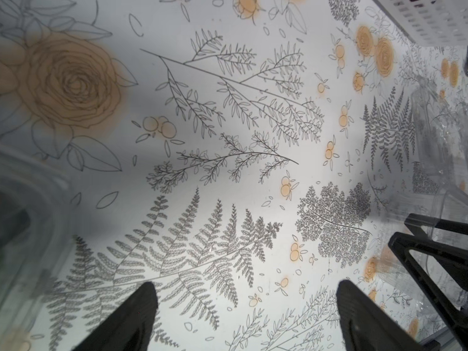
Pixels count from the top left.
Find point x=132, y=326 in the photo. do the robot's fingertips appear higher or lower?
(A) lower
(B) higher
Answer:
(B)
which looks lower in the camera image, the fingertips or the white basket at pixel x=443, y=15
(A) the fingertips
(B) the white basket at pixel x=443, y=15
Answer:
(A)
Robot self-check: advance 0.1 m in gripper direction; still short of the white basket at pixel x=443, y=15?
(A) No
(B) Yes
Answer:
(B)
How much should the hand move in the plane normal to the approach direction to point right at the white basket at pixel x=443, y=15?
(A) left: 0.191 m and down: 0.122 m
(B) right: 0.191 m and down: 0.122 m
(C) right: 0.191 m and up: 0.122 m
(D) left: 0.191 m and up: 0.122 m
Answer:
(C)
